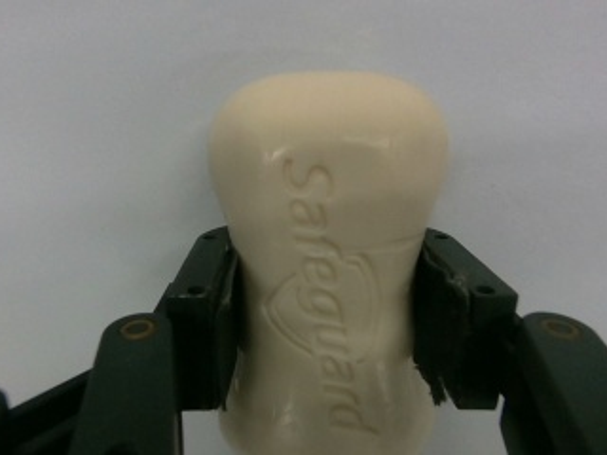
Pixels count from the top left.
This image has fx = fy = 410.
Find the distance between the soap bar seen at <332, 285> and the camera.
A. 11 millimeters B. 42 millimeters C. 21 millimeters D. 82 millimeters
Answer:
D
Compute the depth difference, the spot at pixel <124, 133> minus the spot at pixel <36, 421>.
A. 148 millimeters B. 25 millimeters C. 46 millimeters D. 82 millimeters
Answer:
C
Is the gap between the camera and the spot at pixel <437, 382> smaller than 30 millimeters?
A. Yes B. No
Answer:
B
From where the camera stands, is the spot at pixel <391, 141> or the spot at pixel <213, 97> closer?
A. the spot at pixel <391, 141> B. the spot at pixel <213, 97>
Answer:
A
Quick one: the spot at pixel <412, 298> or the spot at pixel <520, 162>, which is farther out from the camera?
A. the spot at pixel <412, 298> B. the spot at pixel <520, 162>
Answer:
B
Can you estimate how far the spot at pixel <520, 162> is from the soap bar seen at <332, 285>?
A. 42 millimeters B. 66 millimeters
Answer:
B
